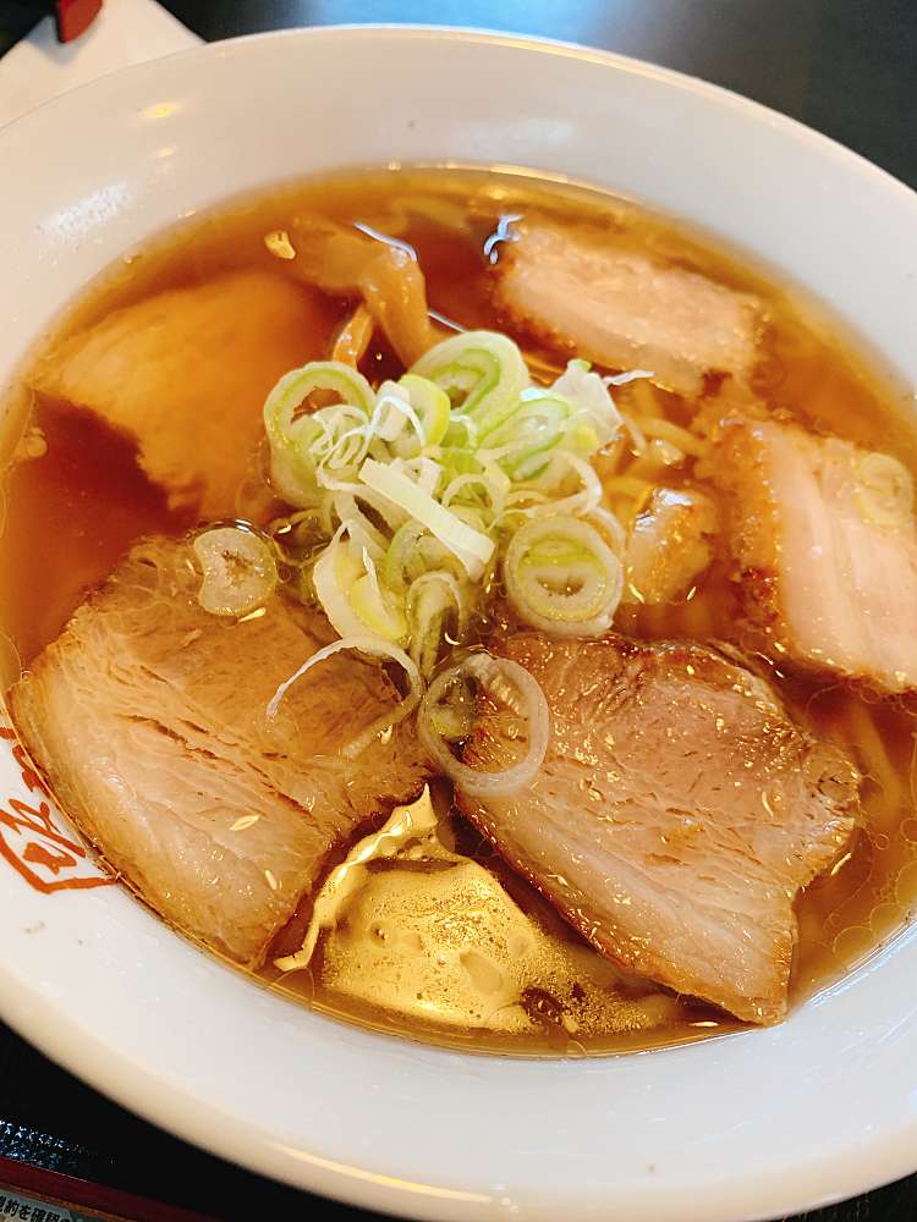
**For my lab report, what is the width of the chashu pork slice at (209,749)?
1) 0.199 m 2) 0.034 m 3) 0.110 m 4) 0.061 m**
4

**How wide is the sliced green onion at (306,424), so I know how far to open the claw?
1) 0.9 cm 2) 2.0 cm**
2

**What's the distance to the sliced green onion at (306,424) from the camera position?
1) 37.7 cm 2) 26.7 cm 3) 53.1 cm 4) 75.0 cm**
2

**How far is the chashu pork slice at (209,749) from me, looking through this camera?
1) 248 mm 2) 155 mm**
1

